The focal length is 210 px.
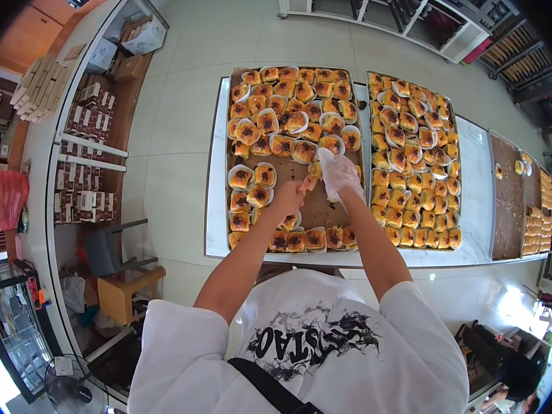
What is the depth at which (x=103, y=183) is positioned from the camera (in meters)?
1.451

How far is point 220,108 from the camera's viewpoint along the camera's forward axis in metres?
0.614

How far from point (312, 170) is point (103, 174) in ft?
6.274

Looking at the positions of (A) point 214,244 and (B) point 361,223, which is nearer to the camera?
(B) point 361,223

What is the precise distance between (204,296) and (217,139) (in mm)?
465

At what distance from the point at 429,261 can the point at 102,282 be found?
1.672 meters

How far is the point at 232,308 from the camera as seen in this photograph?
33.8cm

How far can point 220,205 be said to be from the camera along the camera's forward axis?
0.599 metres

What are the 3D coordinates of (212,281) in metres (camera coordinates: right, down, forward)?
(-0.114, 0.133, 0.351)

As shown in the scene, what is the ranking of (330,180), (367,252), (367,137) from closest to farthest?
(367,252) → (330,180) → (367,137)

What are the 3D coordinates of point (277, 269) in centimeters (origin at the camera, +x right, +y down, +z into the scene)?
(0.5, 26.2, 86.5)

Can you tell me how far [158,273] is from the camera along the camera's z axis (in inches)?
54.48

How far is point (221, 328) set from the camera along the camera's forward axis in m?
0.270

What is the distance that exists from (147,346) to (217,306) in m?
0.145

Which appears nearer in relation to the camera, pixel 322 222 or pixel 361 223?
pixel 361 223

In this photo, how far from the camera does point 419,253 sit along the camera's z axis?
59.2 centimetres

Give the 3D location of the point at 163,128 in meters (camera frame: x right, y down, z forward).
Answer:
(-0.906, -0.658, 1.476)

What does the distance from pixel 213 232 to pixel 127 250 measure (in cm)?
141.7

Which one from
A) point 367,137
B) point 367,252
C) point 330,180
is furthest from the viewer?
point 367,137

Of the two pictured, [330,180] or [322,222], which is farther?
[322,222]

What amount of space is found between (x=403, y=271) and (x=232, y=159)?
528mm

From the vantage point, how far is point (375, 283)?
0.347 meters

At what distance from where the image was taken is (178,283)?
146.4 centimetres
